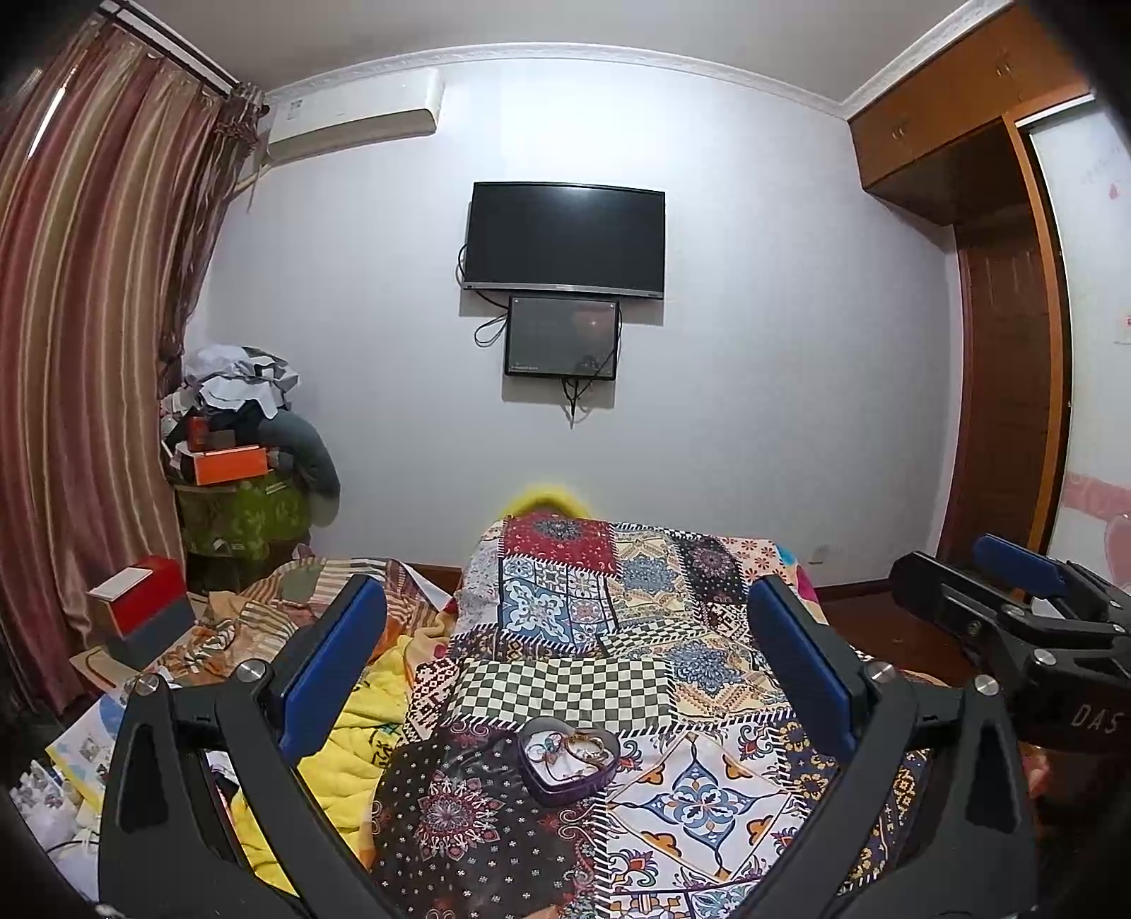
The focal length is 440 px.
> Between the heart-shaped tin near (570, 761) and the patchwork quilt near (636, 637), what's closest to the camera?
The nearer one is the heart-shaped tin.
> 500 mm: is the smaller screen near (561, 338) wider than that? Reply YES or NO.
NO
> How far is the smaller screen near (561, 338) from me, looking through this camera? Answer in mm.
1481 mm from the camera.
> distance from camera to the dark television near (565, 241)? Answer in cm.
About 143.2 cm.
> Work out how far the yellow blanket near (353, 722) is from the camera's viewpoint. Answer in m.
0.408 m, roughly.
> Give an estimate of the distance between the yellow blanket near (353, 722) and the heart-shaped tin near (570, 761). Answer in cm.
I get 27.6 cm.
